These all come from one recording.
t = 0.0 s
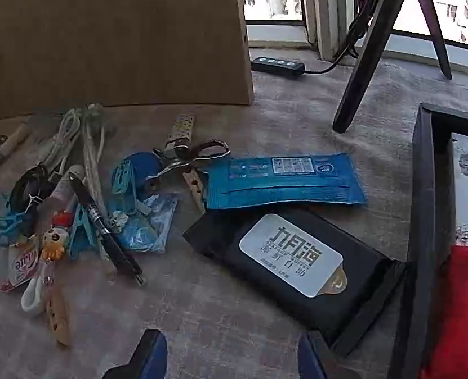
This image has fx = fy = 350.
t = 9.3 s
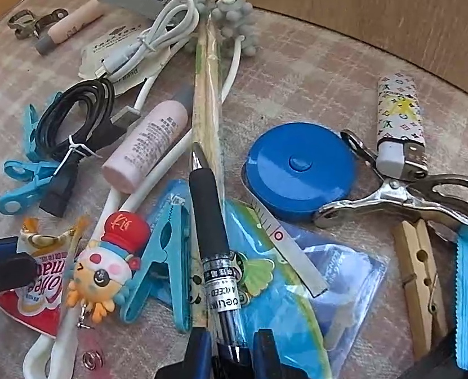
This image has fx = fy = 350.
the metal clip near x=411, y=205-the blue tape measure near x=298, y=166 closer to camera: The metal clip
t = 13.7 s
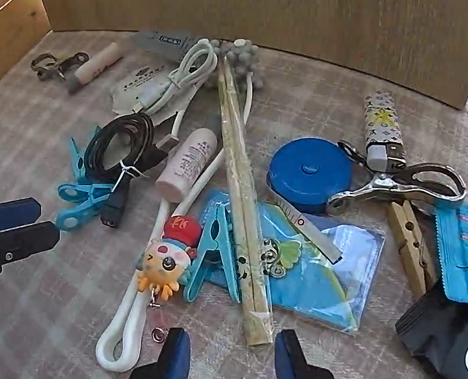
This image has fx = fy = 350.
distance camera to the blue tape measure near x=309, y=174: 198 mm
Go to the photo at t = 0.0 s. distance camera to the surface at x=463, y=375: 124 mm
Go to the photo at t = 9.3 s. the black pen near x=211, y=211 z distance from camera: 133 mm
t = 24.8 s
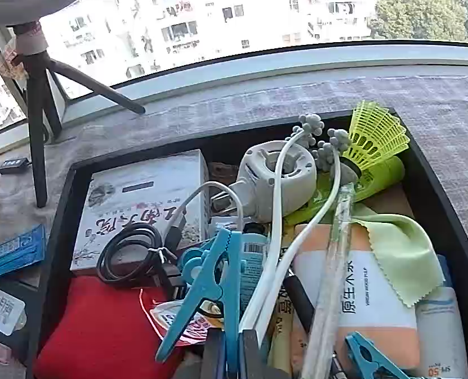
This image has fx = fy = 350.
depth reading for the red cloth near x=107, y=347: 195 mm
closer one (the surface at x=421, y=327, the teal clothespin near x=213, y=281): The teal clothespin near x=213, y=281
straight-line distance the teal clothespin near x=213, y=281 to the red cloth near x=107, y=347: 123 mm
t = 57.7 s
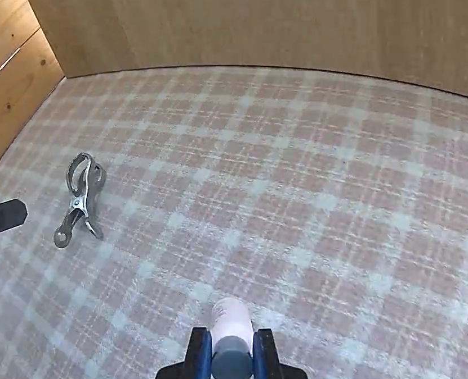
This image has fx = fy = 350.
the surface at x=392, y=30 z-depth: 220 mm
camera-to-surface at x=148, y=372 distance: 180 mm
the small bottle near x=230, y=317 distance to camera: 128 mm
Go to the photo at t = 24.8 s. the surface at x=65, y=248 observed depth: 287 mm
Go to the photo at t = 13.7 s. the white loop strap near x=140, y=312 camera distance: 175 mm
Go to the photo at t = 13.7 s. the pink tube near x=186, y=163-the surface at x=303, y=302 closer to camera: The surface at x=303, y=302
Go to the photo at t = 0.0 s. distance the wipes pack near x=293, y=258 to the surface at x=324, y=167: 94 mm
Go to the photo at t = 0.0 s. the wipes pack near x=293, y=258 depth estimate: 230 mm
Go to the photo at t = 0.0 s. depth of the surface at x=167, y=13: 323 mm
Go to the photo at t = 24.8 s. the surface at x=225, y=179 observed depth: 328 mm
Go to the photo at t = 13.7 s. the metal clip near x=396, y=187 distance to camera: 179 mm
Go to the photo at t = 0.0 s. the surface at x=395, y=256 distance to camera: 228 mm
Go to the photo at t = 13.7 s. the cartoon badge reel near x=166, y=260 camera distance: 171 mm
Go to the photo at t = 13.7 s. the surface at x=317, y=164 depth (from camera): 200 mm
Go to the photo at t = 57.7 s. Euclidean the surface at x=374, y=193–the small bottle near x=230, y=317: 124 mm
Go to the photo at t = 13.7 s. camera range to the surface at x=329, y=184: 191 mm
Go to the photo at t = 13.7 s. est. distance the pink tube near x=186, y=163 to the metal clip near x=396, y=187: 122 mm
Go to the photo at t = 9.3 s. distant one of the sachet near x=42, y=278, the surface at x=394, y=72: The surface at x=394, y=72
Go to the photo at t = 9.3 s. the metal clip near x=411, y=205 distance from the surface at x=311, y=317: 62 mm
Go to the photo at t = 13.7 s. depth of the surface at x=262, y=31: 283 mm
